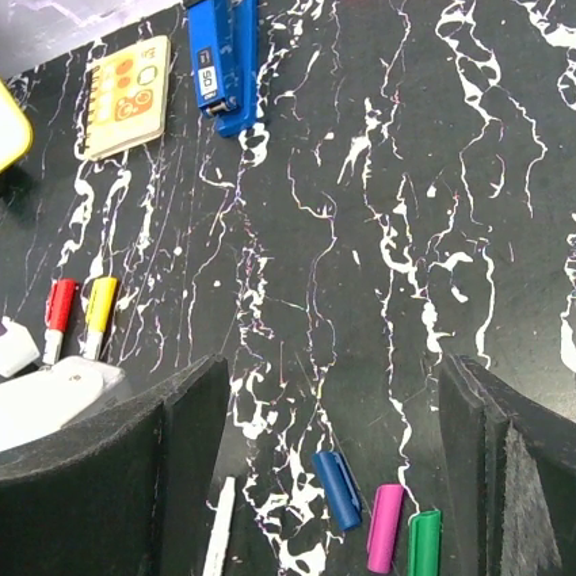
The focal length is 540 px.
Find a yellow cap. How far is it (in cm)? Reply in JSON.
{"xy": [99, 305], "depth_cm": 38.4}
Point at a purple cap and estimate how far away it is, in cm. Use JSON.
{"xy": [389, 495], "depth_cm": 26.4}
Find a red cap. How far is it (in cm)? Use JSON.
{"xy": [60, 298], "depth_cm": 40.3}
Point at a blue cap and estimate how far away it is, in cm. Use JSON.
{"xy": [331, 468], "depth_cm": 28.0}
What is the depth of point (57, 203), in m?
0.458
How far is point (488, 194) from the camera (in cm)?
30.3
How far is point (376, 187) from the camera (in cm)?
33.4
